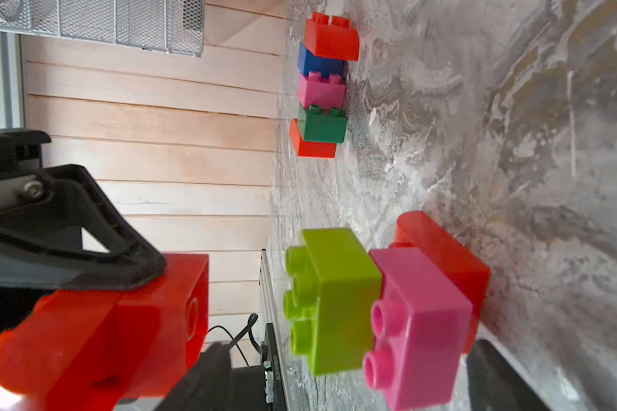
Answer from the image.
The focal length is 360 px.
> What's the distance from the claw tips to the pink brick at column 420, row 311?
2.2 cm.
